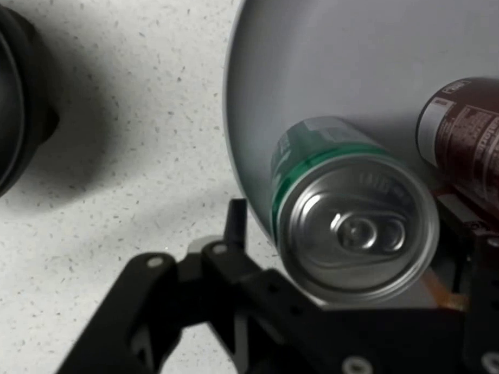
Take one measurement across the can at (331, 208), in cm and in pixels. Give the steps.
Real size ~ 5.6 cm
Edge pixels: (272, 208), (437, 210)
Apparent size = sqrt((437 - 272)**2 + (210 - 208)**2) = 165 px
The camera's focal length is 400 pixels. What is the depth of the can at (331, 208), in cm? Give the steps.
Depth = focal length * real size / apparent size = 400 * 5.6 / 165 = 13.6 cm
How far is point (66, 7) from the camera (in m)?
0.217
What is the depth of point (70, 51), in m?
0.223
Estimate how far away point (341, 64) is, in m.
0.217
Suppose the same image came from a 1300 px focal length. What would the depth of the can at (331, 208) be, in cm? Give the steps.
Depth = focal length * real size / apparent size = 1300 * 5.6 / 165 = 44.1 cm
